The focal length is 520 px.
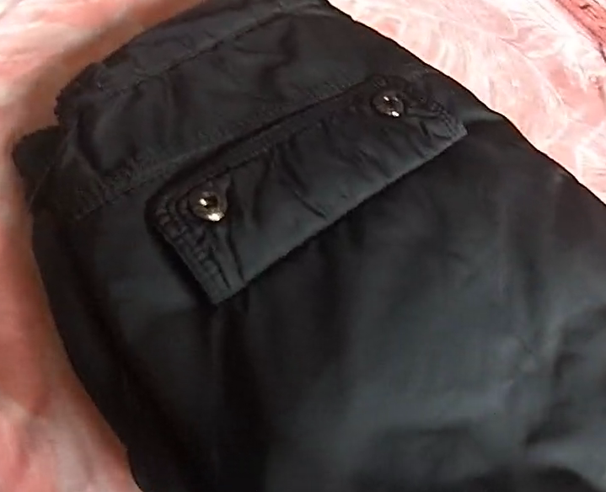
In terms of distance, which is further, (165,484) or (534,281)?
(534,281)

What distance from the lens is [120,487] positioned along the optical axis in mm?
138

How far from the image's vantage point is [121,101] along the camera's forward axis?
6.86 inches

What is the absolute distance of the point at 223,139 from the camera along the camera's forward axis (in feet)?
0.565

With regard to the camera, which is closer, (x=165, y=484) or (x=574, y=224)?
(x=165, y=484)

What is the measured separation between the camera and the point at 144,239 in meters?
0.150

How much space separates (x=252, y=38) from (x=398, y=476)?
0.573 feet

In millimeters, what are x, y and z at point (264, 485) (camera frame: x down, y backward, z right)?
(61, -125, -12)

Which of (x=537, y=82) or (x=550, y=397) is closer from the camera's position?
(x=550, y=397)

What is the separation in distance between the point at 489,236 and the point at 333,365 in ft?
0.249

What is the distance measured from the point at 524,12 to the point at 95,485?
0.470 meters

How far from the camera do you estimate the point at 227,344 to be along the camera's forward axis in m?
0.141

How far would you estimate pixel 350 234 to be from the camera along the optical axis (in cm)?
16.2

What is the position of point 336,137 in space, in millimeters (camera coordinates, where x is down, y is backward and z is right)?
(-38, -179, 11)

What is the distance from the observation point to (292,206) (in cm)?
16.2

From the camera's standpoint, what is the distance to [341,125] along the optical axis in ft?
0.601

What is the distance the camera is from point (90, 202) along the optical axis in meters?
0.153

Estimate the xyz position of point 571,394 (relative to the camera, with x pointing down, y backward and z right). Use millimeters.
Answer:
(50, -159, 94)

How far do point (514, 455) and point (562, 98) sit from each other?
28.8 cm

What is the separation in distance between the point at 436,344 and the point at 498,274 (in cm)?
3.8

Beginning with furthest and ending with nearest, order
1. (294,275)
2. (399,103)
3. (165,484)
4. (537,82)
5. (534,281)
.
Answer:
(537,82) > (399,103) > (534,281) > (294,275) > (165,484)

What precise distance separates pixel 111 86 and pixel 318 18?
0.095 metres

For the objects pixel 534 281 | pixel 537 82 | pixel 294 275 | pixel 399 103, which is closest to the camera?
pixel 294 275
